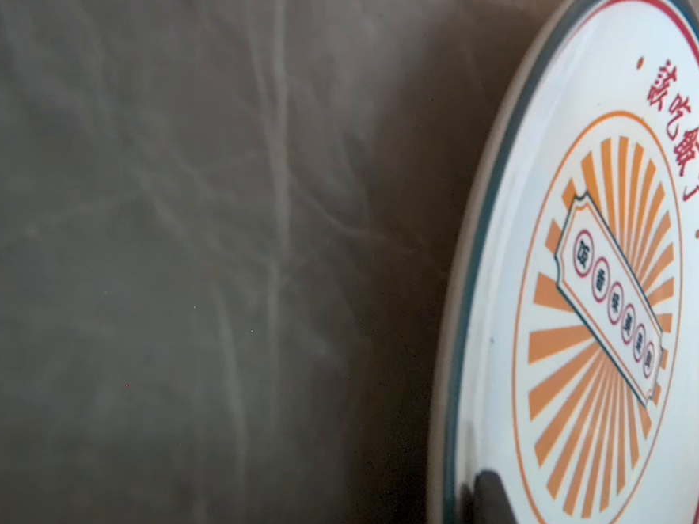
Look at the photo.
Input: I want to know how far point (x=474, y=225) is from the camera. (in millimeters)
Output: ~83 mm.
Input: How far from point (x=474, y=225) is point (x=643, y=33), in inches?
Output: ~3.5 in.
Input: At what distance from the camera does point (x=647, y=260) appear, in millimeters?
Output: ~155 mm.
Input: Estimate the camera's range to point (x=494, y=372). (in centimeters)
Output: ~10.5 cm.
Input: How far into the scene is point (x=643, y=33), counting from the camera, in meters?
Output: ~0.126 m.
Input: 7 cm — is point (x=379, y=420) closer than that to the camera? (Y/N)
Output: N.
